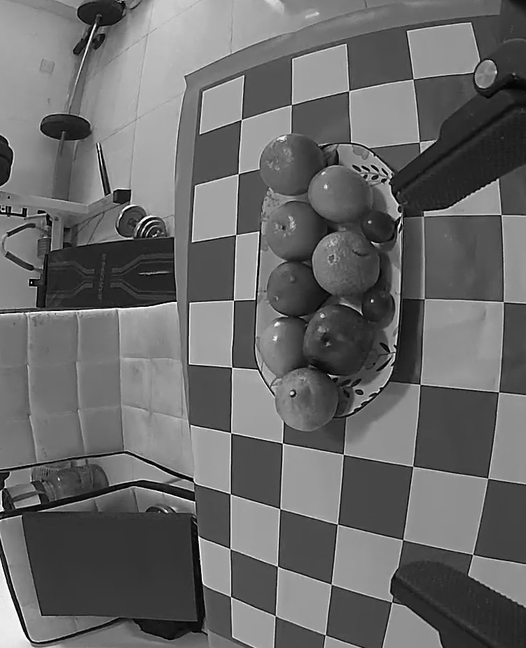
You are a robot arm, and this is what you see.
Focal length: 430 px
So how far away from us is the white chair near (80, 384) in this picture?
Looks like 1057 millimeters.
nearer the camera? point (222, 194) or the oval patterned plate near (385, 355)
The oval patterned plate near (385, 355) is in front.
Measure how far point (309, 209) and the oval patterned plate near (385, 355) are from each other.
Somewhere around 157 millimeters.
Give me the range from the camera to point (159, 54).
The camera is 1819 millimeters from point (159, 54).
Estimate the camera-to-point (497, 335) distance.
Depth: 341 millimeters.
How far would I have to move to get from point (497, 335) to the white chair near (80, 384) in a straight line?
My estimate is 1006 millimeters.
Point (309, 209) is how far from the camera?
The camera is 407 millimeters from point (309, 209).
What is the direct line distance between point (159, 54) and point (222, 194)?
Roughly 1828 millimeters in a straight line.
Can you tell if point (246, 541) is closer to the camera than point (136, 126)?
Yes
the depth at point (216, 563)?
Around 522 millimeters.
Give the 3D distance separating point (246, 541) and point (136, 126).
About 1944 millimeters apart.
